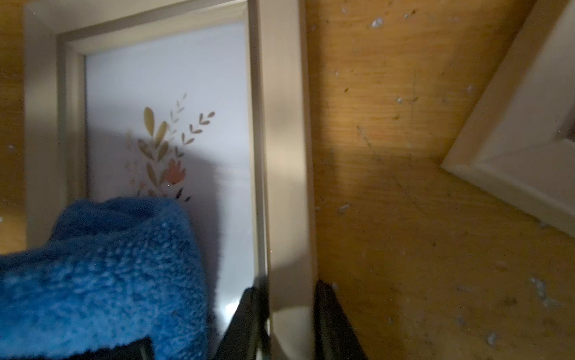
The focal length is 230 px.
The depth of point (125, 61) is 11 centimeters.
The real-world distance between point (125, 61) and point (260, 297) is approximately 12 centimeters.
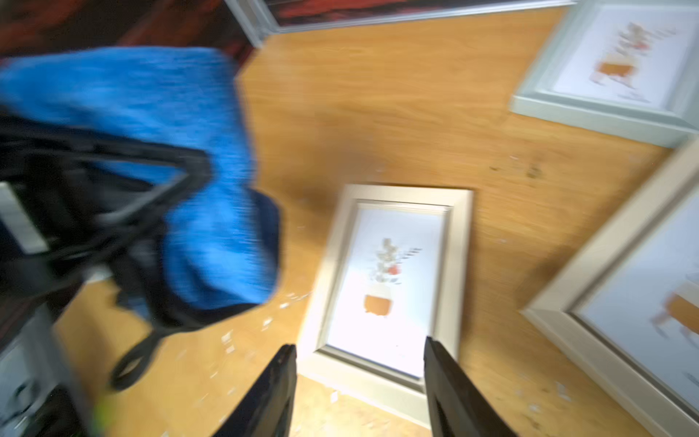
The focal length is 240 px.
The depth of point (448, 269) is 23 centimeters.
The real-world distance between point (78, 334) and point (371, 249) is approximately 48 centimeters.
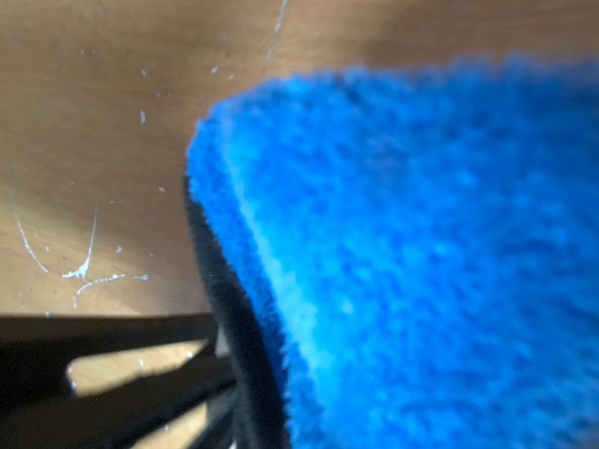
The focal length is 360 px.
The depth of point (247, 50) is 17 centimeters.
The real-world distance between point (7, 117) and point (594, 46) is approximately 33 centimeters.
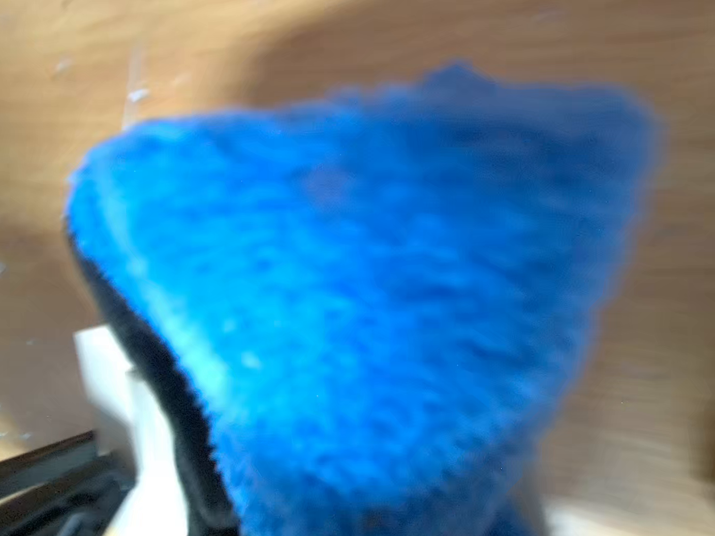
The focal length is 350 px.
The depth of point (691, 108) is 9 centimeters.
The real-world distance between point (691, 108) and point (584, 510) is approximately 9 centimeters.
